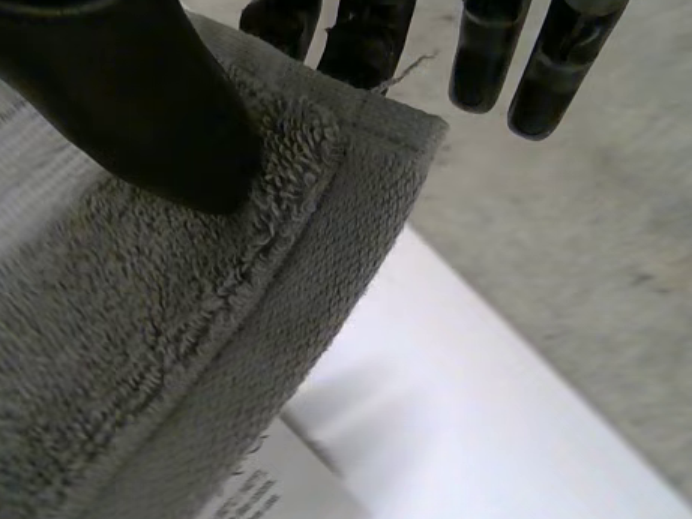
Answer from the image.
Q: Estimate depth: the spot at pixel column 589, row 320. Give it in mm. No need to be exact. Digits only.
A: 519
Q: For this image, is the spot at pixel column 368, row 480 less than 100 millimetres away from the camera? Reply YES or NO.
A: NO
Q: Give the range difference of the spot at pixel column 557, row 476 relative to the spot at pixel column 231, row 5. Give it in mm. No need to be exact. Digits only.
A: -236
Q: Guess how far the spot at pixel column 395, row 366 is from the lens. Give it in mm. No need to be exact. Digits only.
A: 407
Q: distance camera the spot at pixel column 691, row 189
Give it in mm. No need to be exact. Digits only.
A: 475
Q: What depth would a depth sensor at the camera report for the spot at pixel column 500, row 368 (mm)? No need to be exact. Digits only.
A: 486
